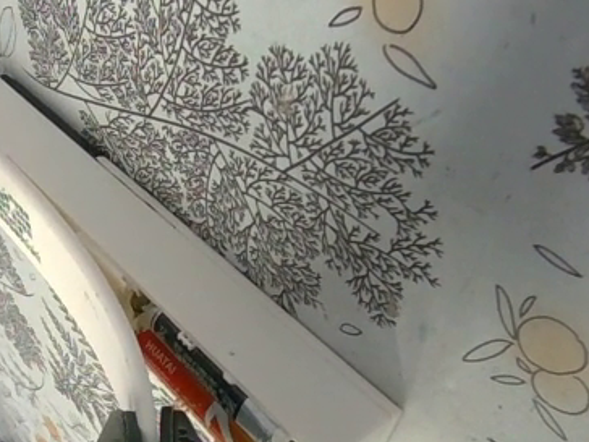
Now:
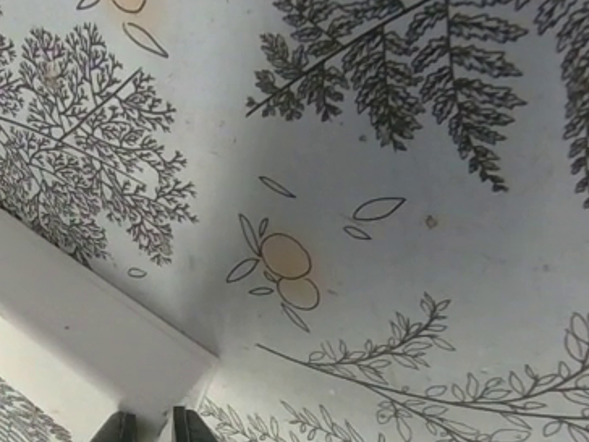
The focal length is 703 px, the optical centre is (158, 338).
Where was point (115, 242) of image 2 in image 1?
[331, 291]
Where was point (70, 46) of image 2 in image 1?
[313, 68]
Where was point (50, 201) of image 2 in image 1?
[263, 236]
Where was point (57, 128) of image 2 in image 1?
[283, 159]
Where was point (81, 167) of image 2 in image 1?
[304, 204]
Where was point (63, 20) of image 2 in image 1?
[311, 37]
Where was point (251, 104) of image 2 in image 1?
[541, 155]
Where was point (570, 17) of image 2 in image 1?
out of view
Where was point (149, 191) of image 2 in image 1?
[383, 242]
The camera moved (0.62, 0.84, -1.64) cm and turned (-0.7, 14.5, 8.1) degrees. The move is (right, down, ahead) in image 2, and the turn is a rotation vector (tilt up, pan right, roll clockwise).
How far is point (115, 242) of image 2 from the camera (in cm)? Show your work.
Same point in image 1: (331, 291)
Lens distortion: small
Corrected for the turn = (331, 291) rotated by (0.7, -14.5, -8.1) degrees = (142, 273)
Shift in y = 273 - 242 = 31 px
Pixels from centre = 273 - 338 = -65 px
Depth = (focal length * move down - pixels from centre * move ahead) / shift = (703 * 0.84 - (-65) * (-1.64)) / 31 = (590.52 - 106.6) / 31 = 483.92 / 31 = 15.6 cm
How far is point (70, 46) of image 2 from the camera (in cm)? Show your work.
Same point in image 1: (313, 68)
Lens distortion: small
Corrected for the turn = (313, 68) rotated by (0.7, -14.5, -8.1) degrees = (94, 56)
Shift in x = 94 - 70 = 24 px
Pixels from centre = 94 - 158 = -64 px
Depth = (focal length * move right - pixels from centre * move ahead) / shift = (703 * 0.62 - (-64) * (-1.64)) / 24 = (435.86 - 104.96) / 24 = 330.9 / 24 = 13.8 cm
